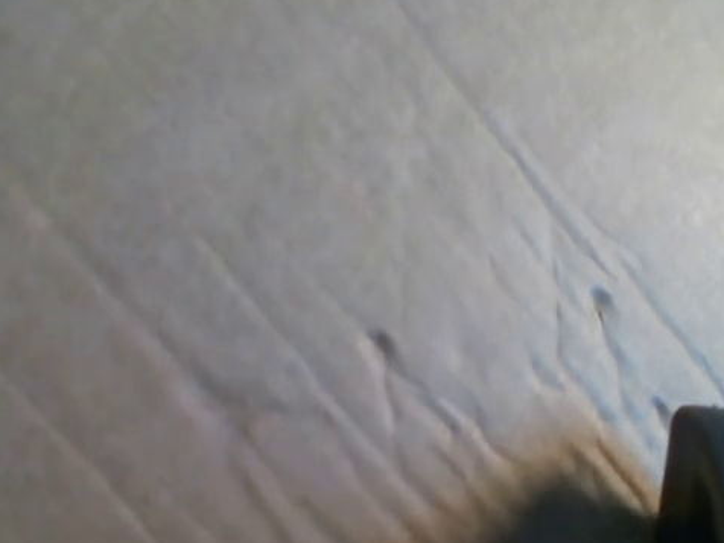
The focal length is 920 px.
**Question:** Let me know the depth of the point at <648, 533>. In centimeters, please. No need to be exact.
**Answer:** Maybe 12 cm.

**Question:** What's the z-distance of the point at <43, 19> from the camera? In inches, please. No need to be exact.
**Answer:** It's 4 in away.

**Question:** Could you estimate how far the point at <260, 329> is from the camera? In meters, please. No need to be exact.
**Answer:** I'd say 0.11 m.

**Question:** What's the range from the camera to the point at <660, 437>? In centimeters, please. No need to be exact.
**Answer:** It's about 12 cm away.

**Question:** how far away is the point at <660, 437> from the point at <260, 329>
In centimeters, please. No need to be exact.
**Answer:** It's about 6 cm.

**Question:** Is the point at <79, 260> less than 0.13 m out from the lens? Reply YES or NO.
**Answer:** YES.

